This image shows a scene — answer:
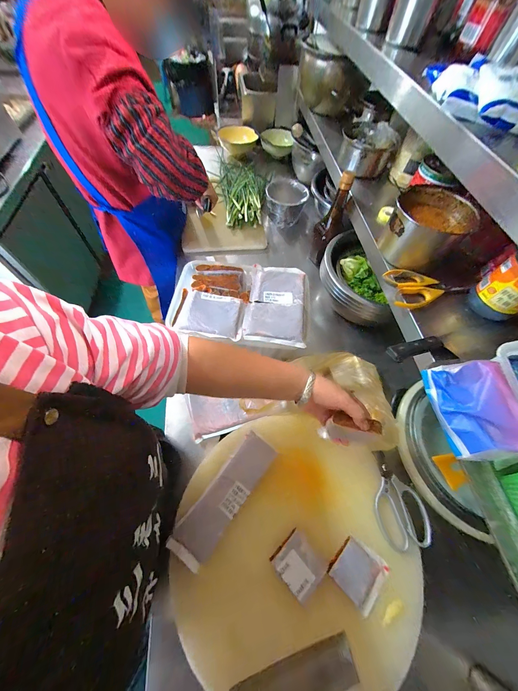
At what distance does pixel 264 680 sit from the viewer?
1.025 feet

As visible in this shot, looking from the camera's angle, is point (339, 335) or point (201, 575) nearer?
point (201, 575)

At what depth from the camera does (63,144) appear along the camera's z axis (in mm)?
548

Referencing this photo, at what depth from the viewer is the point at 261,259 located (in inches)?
34.33

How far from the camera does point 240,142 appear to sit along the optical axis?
44.11 inches

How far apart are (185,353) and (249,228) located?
2.350 feet

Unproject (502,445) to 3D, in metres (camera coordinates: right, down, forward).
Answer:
(0.288, 0.119, 0.285)

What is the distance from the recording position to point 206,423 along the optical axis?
53.6cm

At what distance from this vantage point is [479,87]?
34.2cm

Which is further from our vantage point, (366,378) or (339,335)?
(339,335)

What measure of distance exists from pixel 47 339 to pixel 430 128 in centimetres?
87.7

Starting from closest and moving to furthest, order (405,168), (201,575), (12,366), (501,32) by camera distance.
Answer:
1. (12,366)
2. (201,575)
3. (501,32)
4. (405,168)

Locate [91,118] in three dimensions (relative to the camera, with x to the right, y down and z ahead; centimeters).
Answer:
(-33.2, -45.0, 47.7)

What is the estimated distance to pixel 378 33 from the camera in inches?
23.27

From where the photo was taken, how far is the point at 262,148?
3.997 feet

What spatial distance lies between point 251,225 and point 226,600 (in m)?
1.000

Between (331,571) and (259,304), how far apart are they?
0.517m

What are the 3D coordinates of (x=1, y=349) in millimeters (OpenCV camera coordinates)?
(-177, 2, 165)

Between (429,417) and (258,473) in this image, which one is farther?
(429,417)

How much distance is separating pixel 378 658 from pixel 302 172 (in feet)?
4.640

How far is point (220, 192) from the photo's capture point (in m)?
1.049

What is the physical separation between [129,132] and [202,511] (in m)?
0.668

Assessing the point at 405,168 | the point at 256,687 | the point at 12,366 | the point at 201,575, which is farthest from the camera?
the point at 405,168
